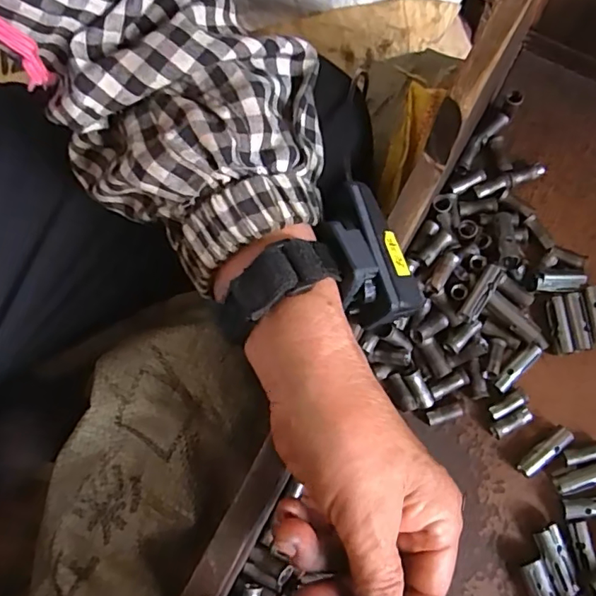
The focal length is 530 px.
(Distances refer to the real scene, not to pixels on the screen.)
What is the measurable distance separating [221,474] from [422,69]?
34.2cm

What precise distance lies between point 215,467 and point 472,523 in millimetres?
159

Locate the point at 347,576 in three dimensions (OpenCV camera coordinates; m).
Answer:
(0.023, 0.125, 0.225)

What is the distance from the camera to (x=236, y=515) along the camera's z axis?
0.26m

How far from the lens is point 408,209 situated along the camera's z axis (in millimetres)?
297

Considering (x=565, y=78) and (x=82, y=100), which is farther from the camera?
(x=565, y=78)

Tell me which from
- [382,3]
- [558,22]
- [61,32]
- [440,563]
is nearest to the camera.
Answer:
[440,563]

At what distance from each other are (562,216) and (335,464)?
0.24m

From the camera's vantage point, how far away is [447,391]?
0.31 meters

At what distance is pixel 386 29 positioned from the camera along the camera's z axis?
22.67 inches

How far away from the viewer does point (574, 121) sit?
360 mm

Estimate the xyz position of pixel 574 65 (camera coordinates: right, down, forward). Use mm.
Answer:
(195, -161, 365)

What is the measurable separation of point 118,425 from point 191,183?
0.17 metres

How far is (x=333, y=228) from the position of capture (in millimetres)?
255

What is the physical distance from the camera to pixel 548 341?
1.028ft

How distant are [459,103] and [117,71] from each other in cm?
16.6

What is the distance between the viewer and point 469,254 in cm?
32.4

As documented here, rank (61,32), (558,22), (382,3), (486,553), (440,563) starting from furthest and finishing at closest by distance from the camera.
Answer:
(382,3) > (558,22) > (486,553) > (61,32) > (440,563)

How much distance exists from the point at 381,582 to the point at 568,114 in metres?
0.33

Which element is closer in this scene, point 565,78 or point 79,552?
point 79,552

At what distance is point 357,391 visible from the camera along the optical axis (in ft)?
0.71

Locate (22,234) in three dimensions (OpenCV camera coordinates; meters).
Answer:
(-0.182, -0.040, 0.377)
